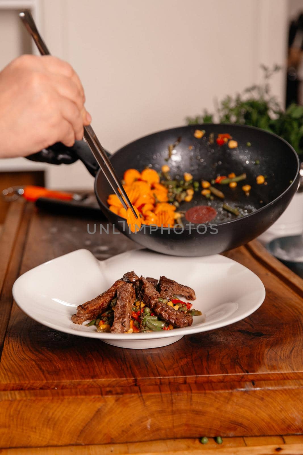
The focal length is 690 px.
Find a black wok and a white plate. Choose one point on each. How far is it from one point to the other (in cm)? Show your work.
Black wok: pixel (207, 169), depth ≈ 100.3 cm
White plate: pixel (96, 276), depth ≈ 82.6 cm
Gap in the image plane ≈ 20.4 cm
Depth gap = 100.3 − 82.6 = 17.7 cm
Total distance = √(gap in the image plane² + depth gap²) = √(20.4² + 17.7²) = 27.0 cm
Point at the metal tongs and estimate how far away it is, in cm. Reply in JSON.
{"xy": [88, 129], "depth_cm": 81.0}
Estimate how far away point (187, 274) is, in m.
0.83
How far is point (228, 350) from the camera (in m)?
0.73
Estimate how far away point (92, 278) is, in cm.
82.0
